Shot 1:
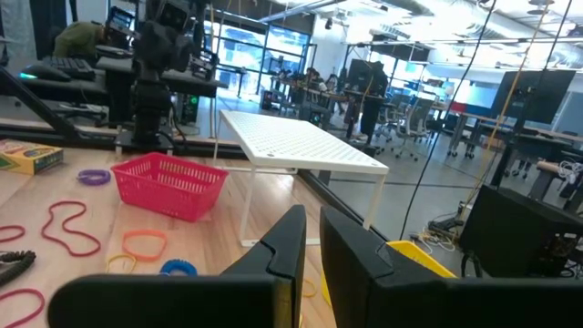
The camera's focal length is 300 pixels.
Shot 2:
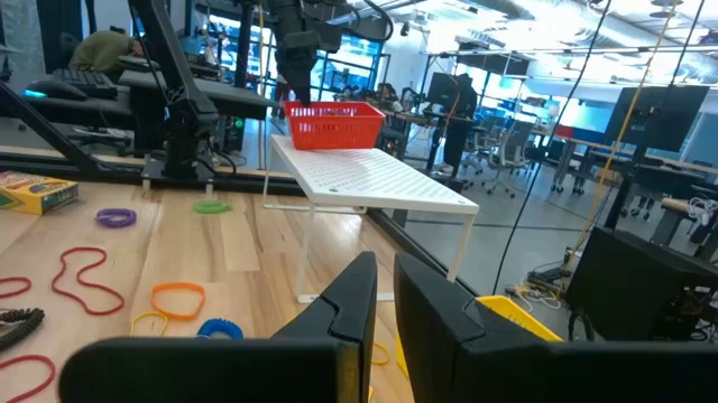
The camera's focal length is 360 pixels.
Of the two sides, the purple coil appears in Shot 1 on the left.
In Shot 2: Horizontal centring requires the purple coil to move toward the right.
